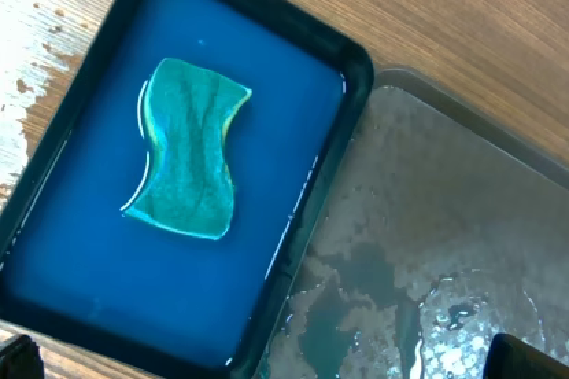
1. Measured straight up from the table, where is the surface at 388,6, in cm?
about 0.0 centimetres
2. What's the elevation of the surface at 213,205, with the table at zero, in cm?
about 3.2 centimetres
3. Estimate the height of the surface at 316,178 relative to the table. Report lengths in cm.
about 1.5 centimetres
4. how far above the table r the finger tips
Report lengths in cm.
about 23.9 centimetres
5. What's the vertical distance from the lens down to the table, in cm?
about 33.2 centimetres
